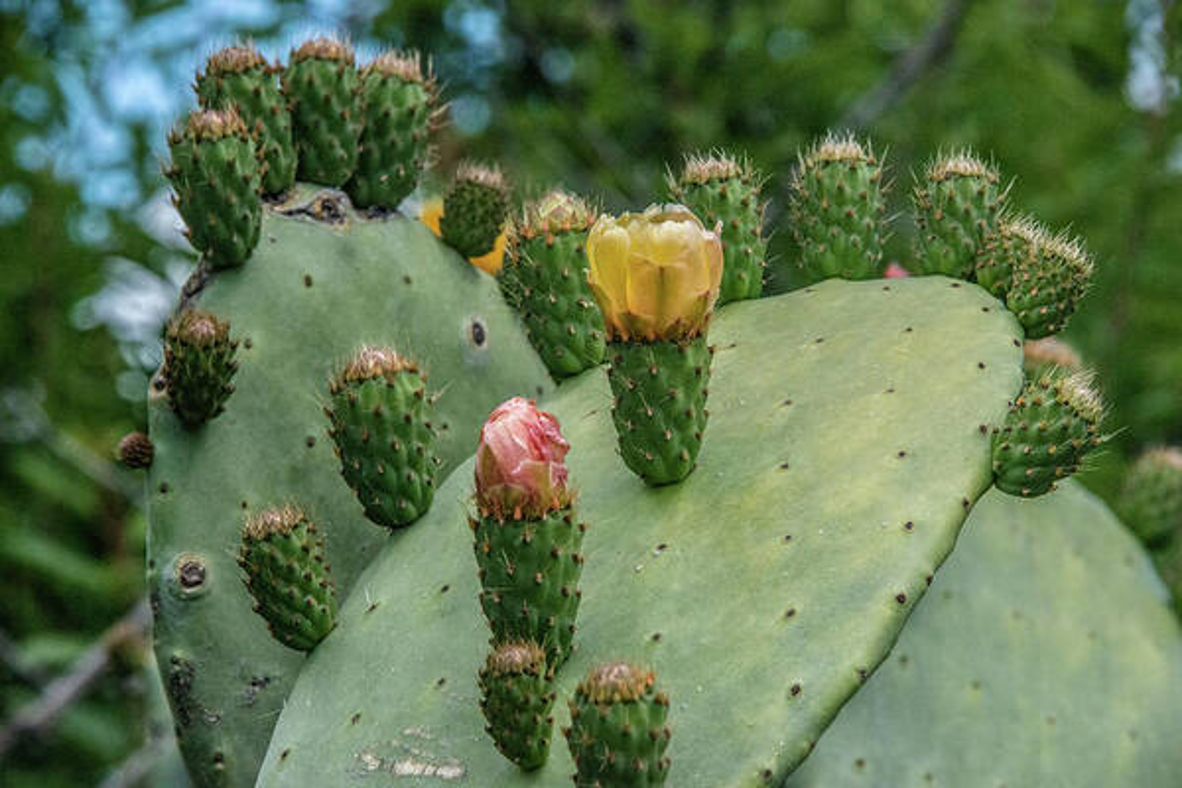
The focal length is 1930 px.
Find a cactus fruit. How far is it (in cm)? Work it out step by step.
Position in the image: (656, 333)
Edge pixels: (653, 205), (662, 483)
Size in the image = √((662 − 653)² + (483 − 205)²) = 278 px
True size ≈ 10.1 cm
Depth = focal length × true size ÷ size in the image = 1930 × 10.1 ÷ 278 = 70.1 cm
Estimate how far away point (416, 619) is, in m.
0.72
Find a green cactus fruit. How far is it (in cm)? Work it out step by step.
Position in the image: (554, 284)
Edge pixels: (542, 197), (568, 377)
Size in the image = √((568 − 542)² + (377 − 197)²) = 182 px
True size ≈ 7.7 cm
Depth = focal length × true size ÷ size in the image = 1930 × 7.7 ÷ 182 = 81.7 cm
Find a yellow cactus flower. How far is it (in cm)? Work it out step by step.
Position in the image: (655, 272)
Edge pixels: (627, 213), (684, 337)
Size in the image = √((684 − 627)² + (337 − 213)²) = 136 px
True size ≈ 4.9 cm
Depth = focal length × true size ÷ size in the image = 1930 × 4.9 ÷ 136 = 69.5 cm
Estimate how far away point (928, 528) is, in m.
0.65
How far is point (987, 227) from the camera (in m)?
0.79
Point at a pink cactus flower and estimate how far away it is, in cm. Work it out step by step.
Position in the image: (521, 461)
Edge pixels: (519, 396), (521, 517)
Size in the image = √((521 − 519)² + (517 − 396)²) = 121 px
True size ≈ 4.2 cm
Depth = focal length × true size ÷ size in the image = 1930 × 4.2 ÷ 121 = 67.0 cm
